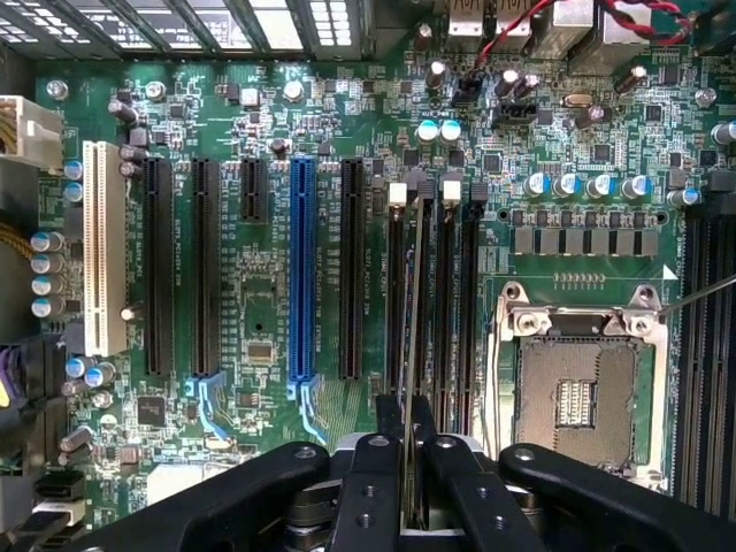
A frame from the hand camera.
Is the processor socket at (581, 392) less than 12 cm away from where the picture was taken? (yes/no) No.
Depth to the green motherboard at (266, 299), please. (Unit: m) Close to 0.194 m.
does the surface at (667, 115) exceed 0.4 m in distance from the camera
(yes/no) No.
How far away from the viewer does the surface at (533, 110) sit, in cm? 17.9 cm, roughly.
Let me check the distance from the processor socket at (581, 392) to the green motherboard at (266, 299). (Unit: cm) Roughly 14.0 cm in a straight line.
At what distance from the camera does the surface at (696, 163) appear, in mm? Maybe 188 mm.
